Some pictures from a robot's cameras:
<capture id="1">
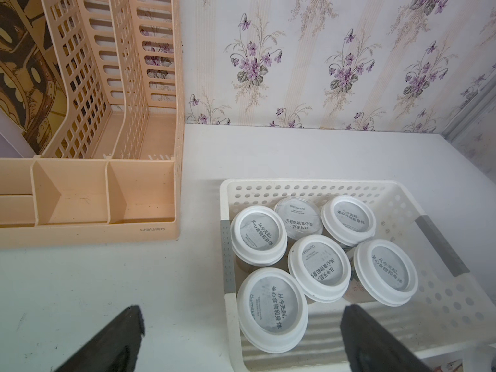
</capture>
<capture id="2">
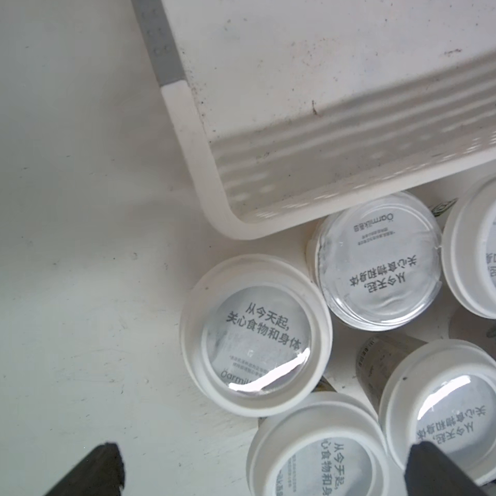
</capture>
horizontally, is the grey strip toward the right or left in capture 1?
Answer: Right.
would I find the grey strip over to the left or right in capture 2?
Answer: Left.
